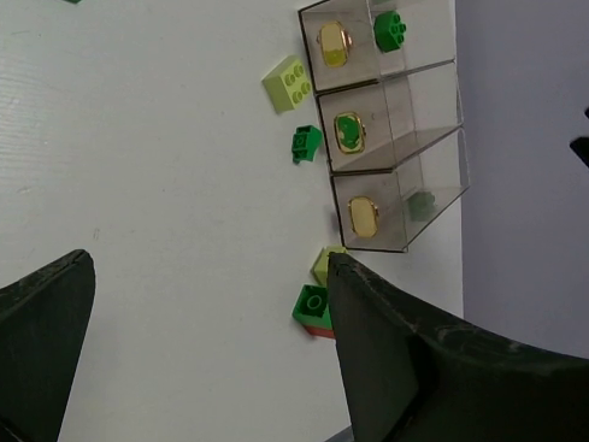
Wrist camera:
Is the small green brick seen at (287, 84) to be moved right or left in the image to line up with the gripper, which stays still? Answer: left
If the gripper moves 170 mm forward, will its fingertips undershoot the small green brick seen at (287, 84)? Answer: yes
